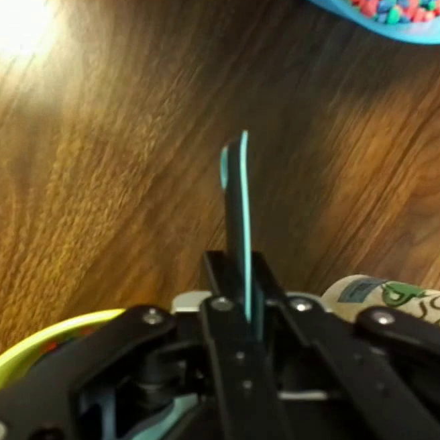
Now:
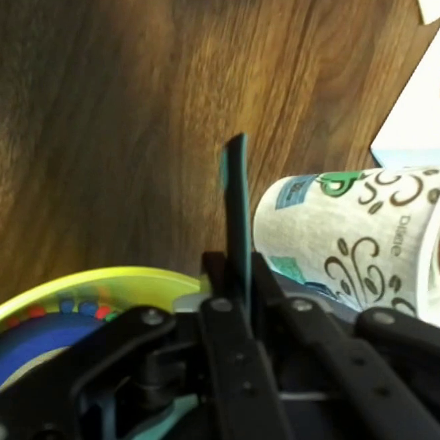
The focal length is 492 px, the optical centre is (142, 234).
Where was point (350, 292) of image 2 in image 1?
hidden
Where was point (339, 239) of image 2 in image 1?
hidden
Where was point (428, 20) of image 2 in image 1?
out of view
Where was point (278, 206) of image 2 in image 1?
[340, 299]
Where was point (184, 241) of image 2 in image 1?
hidden
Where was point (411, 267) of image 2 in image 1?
hidden
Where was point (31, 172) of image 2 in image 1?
[133, 216]
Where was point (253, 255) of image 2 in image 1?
on the gripper
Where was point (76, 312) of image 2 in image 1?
hidden
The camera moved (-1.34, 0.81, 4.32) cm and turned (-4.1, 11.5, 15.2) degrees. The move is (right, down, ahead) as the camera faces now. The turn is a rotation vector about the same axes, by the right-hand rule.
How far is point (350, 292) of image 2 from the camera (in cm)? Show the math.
Match in image 1: hidden, so can't triangulate
Depth: about 22.9 cm
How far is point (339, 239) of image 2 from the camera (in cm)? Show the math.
Match in image 1: hidden, so can't triangulate
Depth: about 22.8 cm
